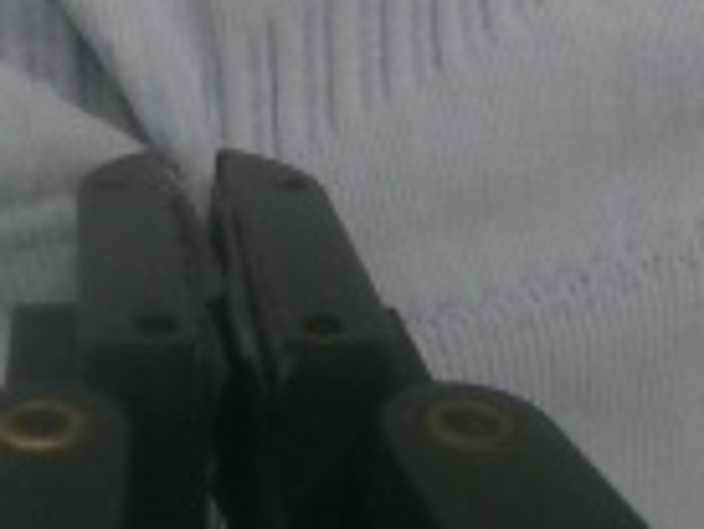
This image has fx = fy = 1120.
<question>Tell me the distance from the camera to the spot at pixel x=120, y=433.</question>
<answer>The depth is 0.071m.</answer>
<question>Give the depth of the spot at pixel x=336, y=64 relative to the camera.</question>
<answer>That's 0.149m.</answer>
<question>Depth estimate for the spot at pixel x=552, y=161, please.</question>
<answer>About 0.164m from the camera.</answer>
<question>Say how far the spot at pixel x=336, y=64 is from the spot at pixel x=572, y=12.</question>
<answer>They're about 0.042m apart.</answer>
<question>What is the distance between the camera and the spot at pixel x=202, y=372?</question>
<answer>I'd estimate 0.080m.</answer>
